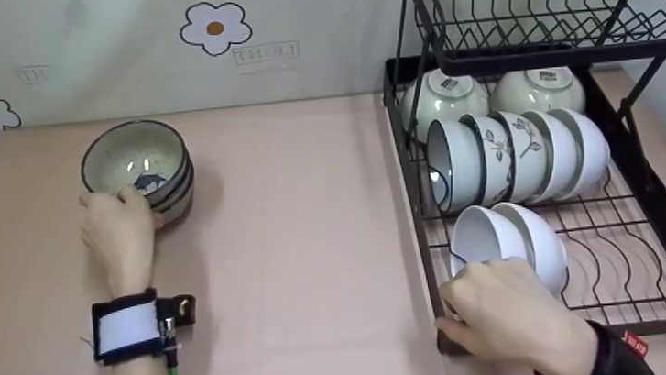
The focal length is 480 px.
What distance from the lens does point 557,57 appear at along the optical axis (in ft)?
1.38

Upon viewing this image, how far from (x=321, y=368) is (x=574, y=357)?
0.834 ft

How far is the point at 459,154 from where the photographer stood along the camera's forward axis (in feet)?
1.71

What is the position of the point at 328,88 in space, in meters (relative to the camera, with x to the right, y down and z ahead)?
(-0.007, -0.151, 0.722)

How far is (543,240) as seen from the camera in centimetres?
47.0

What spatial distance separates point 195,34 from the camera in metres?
0.60

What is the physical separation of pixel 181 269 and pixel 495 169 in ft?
1.26

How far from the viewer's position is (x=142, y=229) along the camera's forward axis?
0.47 m

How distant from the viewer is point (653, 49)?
0.42 metres

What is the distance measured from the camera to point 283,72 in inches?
26.84

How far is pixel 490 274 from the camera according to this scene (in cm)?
39.3

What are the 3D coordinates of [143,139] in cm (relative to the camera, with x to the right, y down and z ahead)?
(-23.3, -6.0, 58.6)

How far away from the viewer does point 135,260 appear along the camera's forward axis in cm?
44.8

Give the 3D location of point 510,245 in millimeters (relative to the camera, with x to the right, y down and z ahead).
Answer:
(170, 54, 464)
